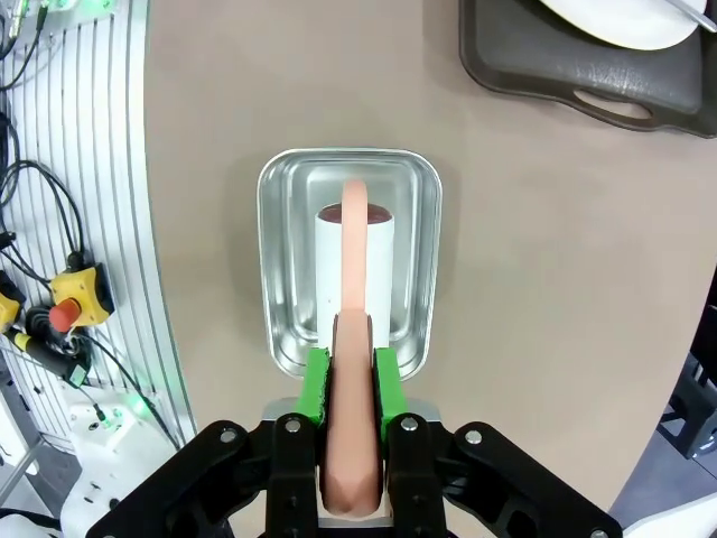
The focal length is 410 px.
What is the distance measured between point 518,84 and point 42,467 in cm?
120.6

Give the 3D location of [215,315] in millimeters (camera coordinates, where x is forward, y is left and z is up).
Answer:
(373, 138, -37)

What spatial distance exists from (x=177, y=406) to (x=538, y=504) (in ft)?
2.13

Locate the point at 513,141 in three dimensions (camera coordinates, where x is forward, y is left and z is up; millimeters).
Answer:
(307, -127, 111)

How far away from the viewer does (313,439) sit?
0.10m

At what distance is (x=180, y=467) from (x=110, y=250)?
535 millimetres

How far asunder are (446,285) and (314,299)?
0.385 feet

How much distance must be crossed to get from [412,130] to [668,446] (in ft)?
6.66

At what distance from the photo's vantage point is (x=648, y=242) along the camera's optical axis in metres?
0.33

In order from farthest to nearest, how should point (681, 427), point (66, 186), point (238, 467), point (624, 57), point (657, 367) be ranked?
point (681, 427)
point (66, 186)
point (657, 367)
point (624, 57)
point (238, 467)

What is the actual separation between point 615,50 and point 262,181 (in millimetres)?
320

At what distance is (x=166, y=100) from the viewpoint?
0.30 m

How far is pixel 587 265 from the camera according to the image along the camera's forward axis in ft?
1.12

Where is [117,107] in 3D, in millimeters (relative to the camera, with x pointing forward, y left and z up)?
(433, 317, 222)

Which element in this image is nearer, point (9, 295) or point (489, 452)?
point (489, 452)

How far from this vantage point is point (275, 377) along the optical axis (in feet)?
1.30

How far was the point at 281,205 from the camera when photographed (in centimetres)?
32.0

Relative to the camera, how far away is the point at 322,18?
277 mm

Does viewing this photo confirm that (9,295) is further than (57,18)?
Yes

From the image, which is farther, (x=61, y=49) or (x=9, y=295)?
(x=9, y=295)

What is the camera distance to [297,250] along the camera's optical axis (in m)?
0.34

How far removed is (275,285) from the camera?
322 millimetres

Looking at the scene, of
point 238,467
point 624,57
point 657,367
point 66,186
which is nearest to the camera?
point 238,467
